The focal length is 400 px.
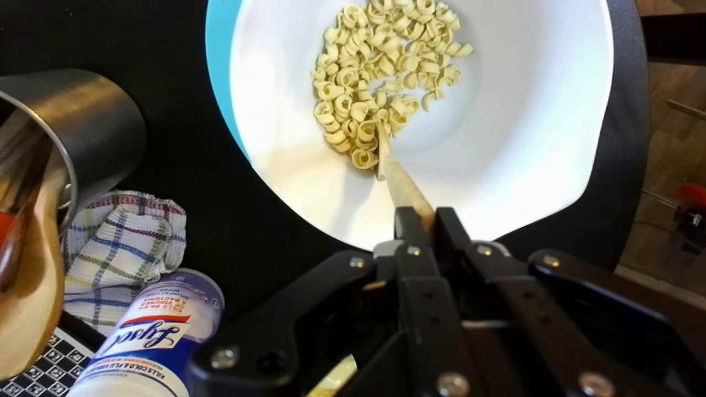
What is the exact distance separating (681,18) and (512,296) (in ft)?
3.069

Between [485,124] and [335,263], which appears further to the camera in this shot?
[485,124]

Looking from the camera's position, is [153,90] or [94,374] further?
[153,90]

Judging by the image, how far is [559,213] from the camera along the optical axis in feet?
1.762

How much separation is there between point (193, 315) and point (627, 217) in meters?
0.571

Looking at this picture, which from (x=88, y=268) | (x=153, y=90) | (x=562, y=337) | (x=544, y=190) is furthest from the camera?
(x=88, y=268)

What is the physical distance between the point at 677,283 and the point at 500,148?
1.691 meters

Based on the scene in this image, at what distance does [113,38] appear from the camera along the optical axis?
0.425 meters

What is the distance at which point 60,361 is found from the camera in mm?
532

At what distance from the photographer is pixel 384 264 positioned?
5.01 inches

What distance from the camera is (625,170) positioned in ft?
1.703

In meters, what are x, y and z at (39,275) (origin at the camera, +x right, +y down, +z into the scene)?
(-0.236, 0.057, 0.302)

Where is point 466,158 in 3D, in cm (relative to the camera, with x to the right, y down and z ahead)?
(11.2, -4.2, 40.9)

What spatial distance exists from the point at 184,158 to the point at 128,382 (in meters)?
0.241

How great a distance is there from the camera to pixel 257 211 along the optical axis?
0.509 meters

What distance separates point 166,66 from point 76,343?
0.382m

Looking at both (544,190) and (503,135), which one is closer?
(544,190)

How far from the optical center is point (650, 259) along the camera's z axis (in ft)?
5.048

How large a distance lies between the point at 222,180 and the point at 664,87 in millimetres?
1396

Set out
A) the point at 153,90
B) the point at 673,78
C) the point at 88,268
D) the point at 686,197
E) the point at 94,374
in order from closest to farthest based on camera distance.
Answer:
the point at 94,374
the point at 153,90
the point at 88,268
the point at 673,78
the point at 686,197

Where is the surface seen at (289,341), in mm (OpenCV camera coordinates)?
(-15, 31, 89)

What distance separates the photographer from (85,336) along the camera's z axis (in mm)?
543

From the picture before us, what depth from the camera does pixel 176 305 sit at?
465mm
